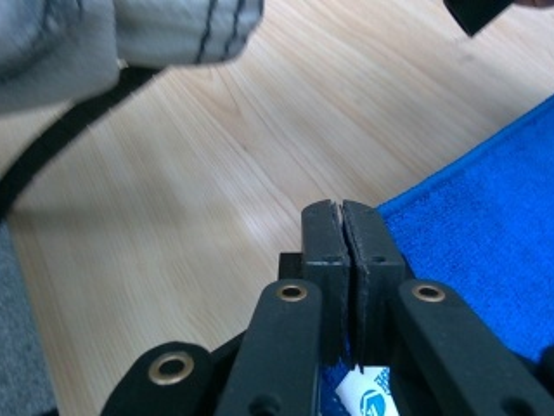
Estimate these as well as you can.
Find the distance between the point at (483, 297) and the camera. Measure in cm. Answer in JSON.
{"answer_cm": 15.0}
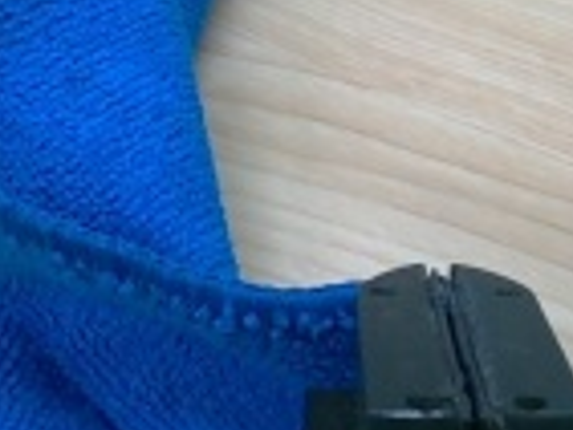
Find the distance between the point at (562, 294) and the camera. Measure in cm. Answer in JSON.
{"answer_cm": 15.1}
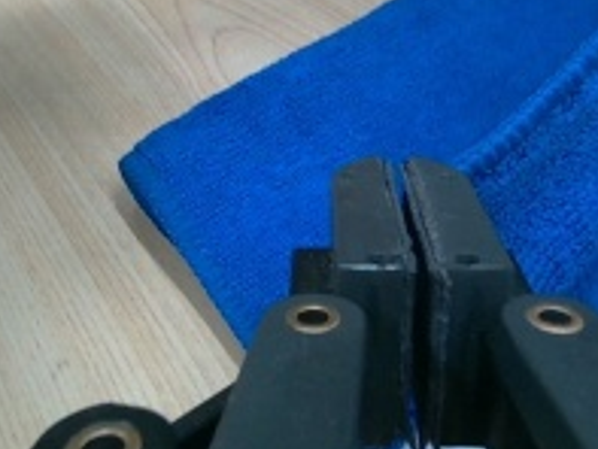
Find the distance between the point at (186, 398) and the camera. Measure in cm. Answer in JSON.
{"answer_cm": 15.1}
